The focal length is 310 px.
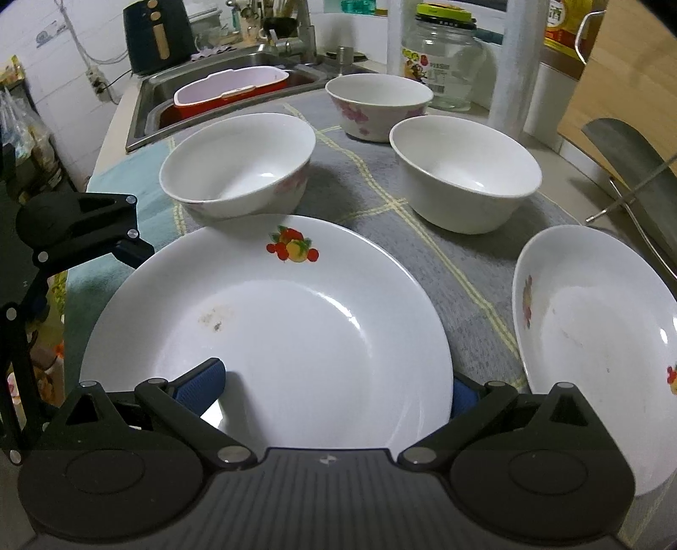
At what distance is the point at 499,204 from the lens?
15.8 centimetres

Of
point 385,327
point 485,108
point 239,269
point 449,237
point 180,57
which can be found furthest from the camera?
point 180,57

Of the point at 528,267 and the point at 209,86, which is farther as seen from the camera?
the point at 209,86

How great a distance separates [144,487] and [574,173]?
0.432 metres

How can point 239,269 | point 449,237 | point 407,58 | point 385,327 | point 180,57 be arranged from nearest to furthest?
point 385,327
point 239,269
point 449,237
point 407,58
point 180,57

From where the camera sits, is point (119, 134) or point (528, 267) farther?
point (119, 134)

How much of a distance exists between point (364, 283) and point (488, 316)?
7.8 cm

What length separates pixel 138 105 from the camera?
1.578 feet

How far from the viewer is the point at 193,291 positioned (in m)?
0.171

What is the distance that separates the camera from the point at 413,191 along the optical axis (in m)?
0.193

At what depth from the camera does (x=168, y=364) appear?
0.486 ft

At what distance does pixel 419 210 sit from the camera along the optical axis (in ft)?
0.669

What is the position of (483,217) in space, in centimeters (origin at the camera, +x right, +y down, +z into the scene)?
(9.4, -4.4, 17.3)

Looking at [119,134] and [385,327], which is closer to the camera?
[385,327]

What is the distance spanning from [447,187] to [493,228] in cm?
5.4

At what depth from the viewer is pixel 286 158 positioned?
0.712ft

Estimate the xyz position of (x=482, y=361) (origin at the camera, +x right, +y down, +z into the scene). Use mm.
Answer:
(82, 39, 152)

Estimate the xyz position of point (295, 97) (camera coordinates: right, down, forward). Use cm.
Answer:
(-4.9, -26.4, 37.4)

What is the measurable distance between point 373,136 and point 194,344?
0.769 ft

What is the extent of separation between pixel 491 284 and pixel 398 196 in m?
0.100

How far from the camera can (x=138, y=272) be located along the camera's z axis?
15.6 centimetres

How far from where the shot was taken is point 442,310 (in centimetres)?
17.2

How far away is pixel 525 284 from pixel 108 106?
1911 mm
